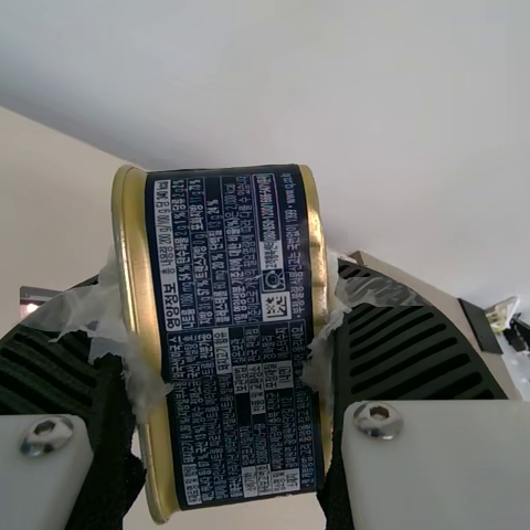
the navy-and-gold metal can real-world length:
0.081 meters
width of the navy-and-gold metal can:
0.043 meters
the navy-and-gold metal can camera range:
0.099 meters
